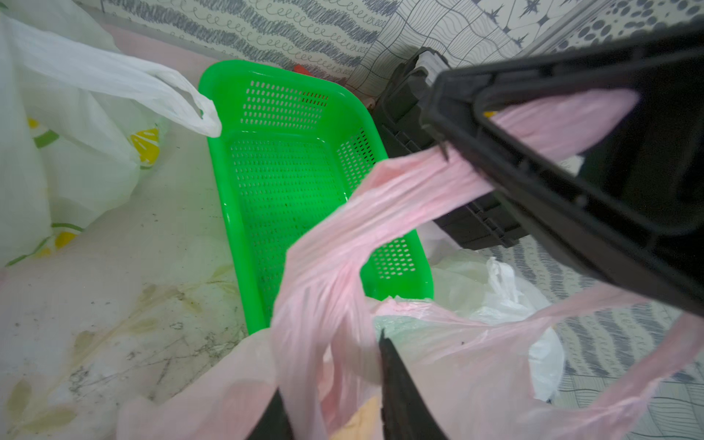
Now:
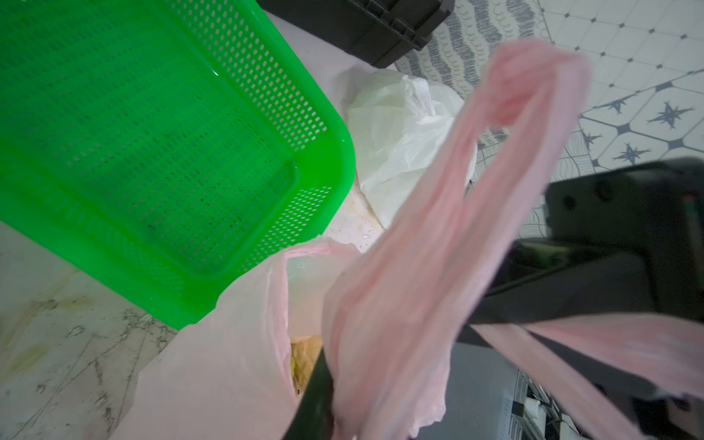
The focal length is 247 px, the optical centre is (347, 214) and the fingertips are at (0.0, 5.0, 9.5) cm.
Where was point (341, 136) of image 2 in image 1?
[425, 279]
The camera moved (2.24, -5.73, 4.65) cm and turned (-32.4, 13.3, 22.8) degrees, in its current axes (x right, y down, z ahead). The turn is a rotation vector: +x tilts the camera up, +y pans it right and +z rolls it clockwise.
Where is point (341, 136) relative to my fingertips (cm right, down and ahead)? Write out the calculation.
Same point in image 1: (425, 279)
Lens distortion: small, but non-square pixels can throw off triangulation
Depth ≈ 31.8 cm
Right of the camera ≈ -0.8 cm
Down from the camera ≈ -9.3 cm
From the fingertips = (right, down, depth) − fingertips = (-0.8, -9.3, 31.8) − (0.0, 5.0, 9.5) = (-0.8, -14.3, 22.3) cm
Between the fingers? no
